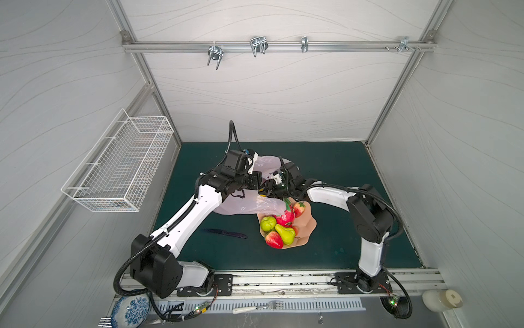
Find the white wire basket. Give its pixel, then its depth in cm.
(118, 174), 69.9 cm
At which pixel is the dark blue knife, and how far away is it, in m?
(240, 235), 0.872 m
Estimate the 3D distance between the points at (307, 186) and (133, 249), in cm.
51.7
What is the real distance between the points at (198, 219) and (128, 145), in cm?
51.2
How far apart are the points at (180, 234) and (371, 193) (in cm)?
48.9
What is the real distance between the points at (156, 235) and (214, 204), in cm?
14.5
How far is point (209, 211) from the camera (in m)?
0.523
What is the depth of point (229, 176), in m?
0.608
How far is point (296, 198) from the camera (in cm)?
72.0
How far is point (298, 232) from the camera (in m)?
0.860
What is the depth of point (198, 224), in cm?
48.8
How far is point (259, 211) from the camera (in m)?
0.836
